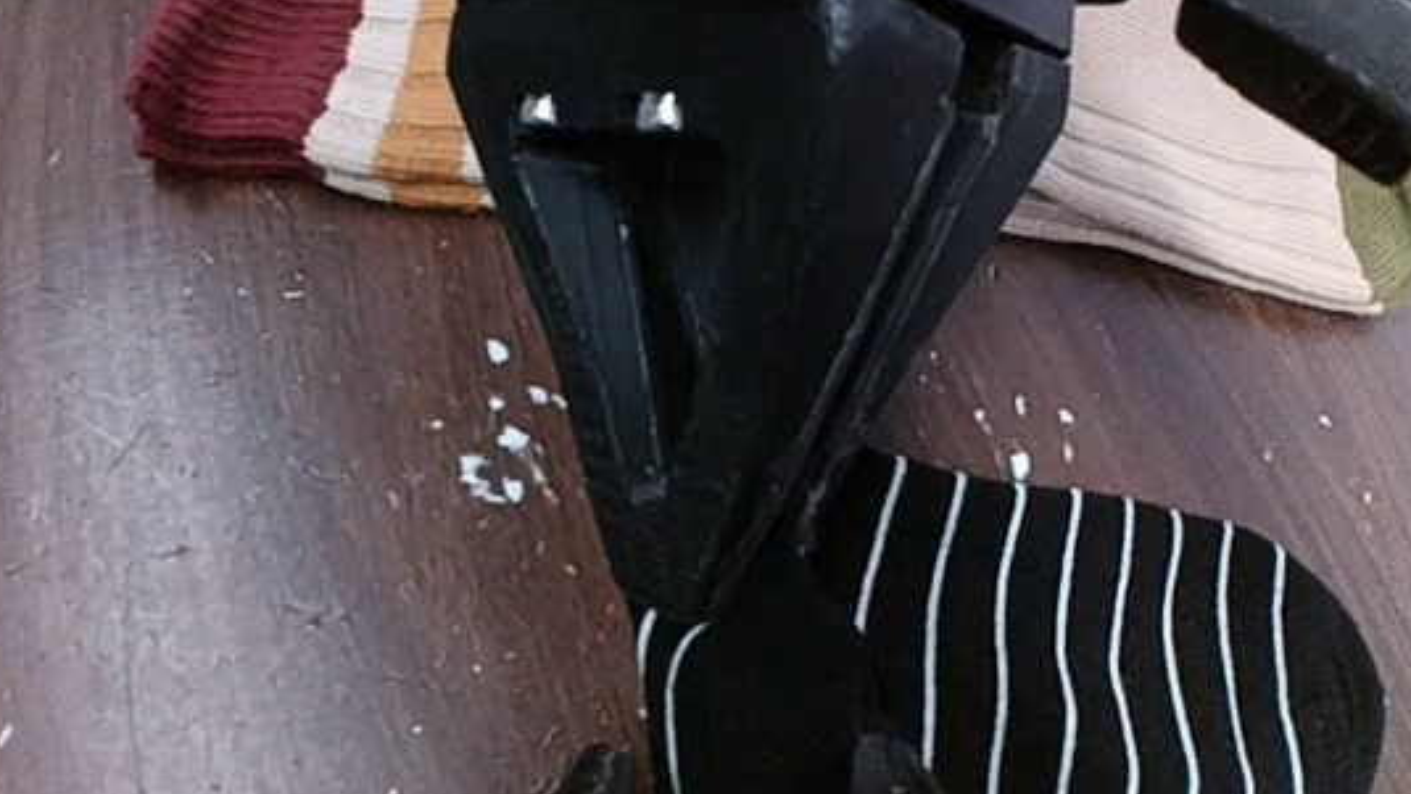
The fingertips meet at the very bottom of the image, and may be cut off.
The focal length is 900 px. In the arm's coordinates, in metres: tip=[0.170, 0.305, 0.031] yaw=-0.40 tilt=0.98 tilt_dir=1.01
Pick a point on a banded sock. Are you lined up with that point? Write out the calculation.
Banded sock: pixel (1138, 697)
Going straight down, the gripper lands at: (728, 785)
Gap right in the image ~ 0.071 m
Gap up in the image ~ 0.009 m
Image right, in the arm's axes = (cos(yaw), sin(yaw)) = (cos(-0.40), sin(-0.40)) = (0.921, -0.389)
Image up, in the arm's axes = (-sin(yaw), cos(yaw)) = (0.389, 0.921)
Move = gap right * image right + gap up * image up = 0.071 * (0.921, -0.389) + 0.009 * (0.389, 0.921) = (0.069, -0.019) m
Goal = tip + move = (0.170, 0.305) + (0.069, -0.019) = (0.239, 0.286) m
Length of the move = sqrt(0.069**2 + (-0.019)**2) = 0.072 m
Lined up (within 0.02 m)? 0.072 >= 0.02, so no
